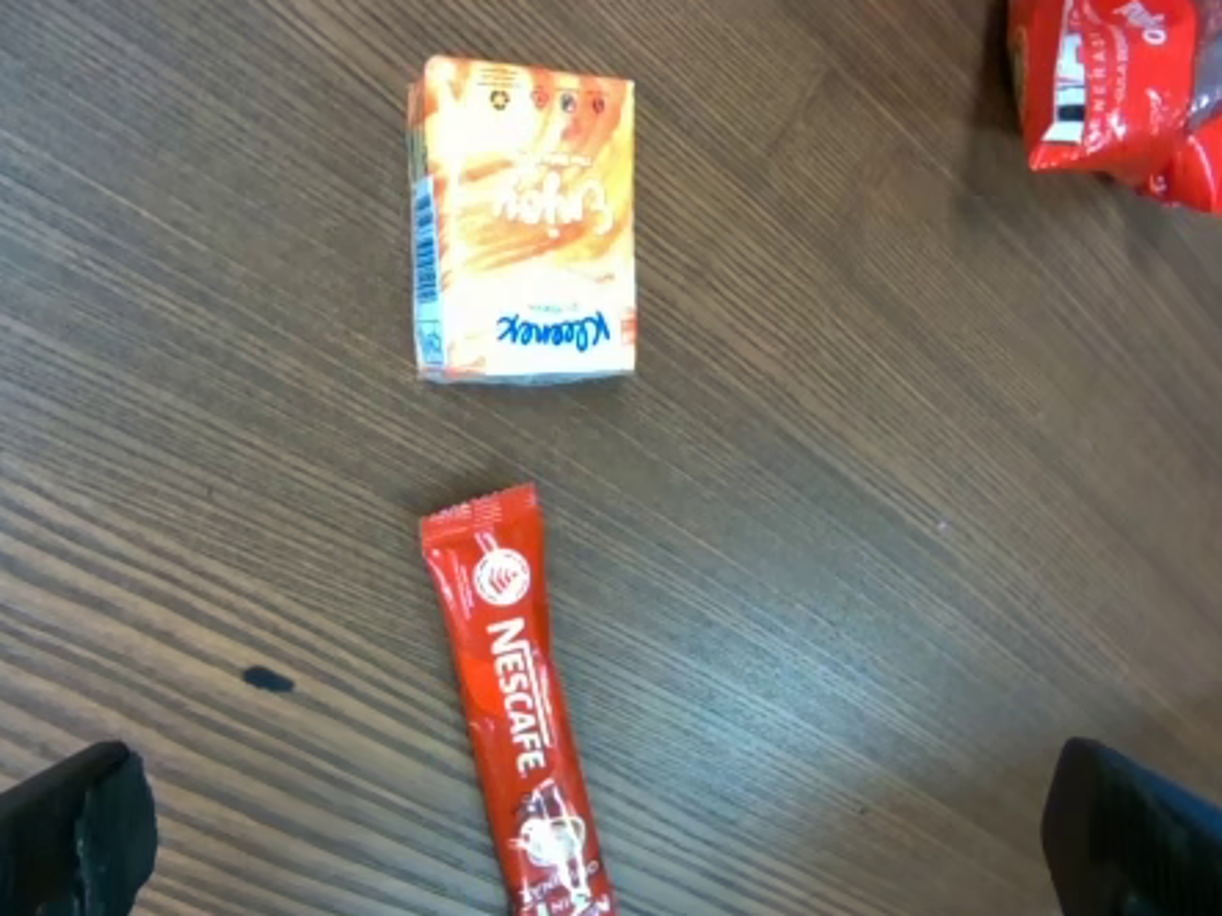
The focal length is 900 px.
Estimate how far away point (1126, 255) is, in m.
0.348
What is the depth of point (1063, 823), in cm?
9.2
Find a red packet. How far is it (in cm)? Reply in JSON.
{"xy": [478, 536], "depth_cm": 23.9}
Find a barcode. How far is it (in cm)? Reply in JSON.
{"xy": [428, 346], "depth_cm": 22.0}
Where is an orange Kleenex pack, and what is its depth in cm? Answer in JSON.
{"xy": [522, 131], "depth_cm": 21.2}
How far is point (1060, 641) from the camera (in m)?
0.361
